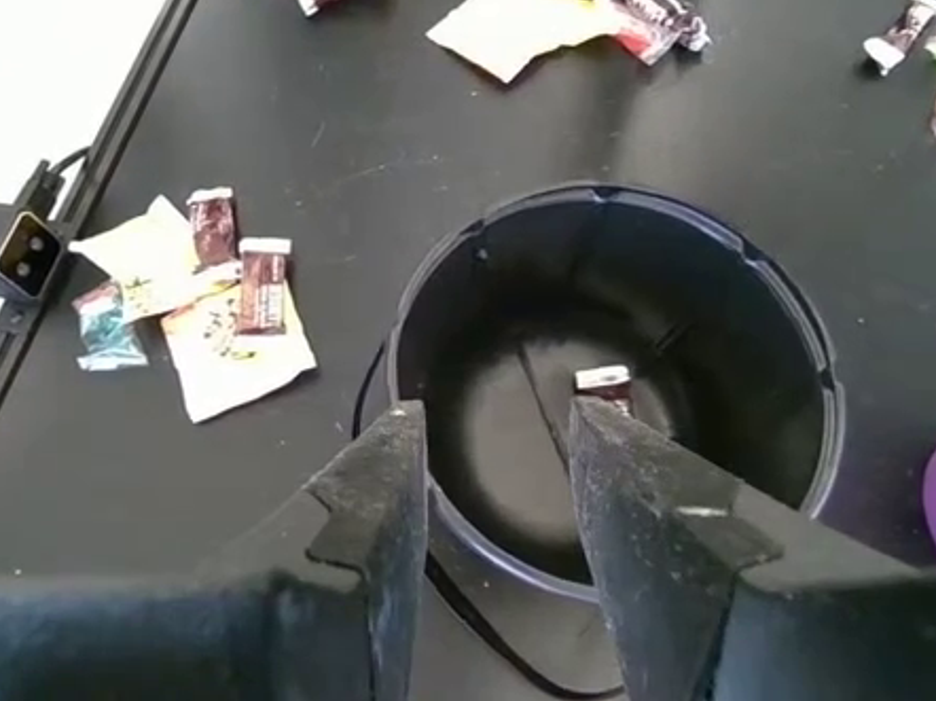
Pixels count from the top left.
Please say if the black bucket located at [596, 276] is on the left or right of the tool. Pretty sure it's right.
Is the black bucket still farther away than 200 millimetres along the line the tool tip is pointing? yep
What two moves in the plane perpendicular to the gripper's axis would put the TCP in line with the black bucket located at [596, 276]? The gripper should go 79 millimetres to the right and 51 millimetres down.
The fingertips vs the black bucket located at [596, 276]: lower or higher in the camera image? In the camera image, the fingertips appear lower than the black bucket located at [596, 276].
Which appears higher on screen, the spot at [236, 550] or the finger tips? In the photo, the finger tips appear higher than the spot at [236, 550].
